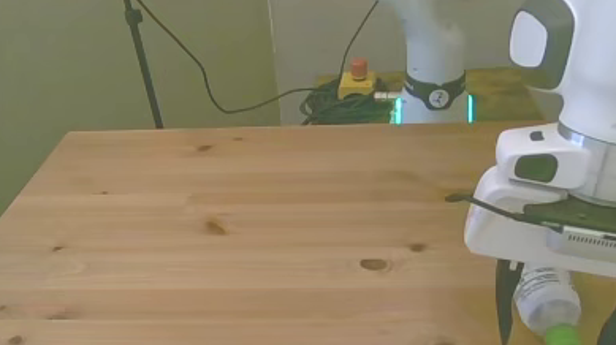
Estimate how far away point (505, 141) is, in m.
0.511
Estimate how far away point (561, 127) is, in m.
0.488
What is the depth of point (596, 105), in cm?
45.9
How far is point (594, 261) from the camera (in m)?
0.517
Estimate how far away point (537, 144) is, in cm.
49.1
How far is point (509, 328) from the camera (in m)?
0.564
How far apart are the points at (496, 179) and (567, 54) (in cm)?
11.2
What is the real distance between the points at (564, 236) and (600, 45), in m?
0.161
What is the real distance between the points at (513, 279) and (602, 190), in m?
0.120
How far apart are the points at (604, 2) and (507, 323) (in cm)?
28.8
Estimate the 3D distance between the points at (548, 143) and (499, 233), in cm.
8.8
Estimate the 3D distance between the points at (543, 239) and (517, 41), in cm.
17.2
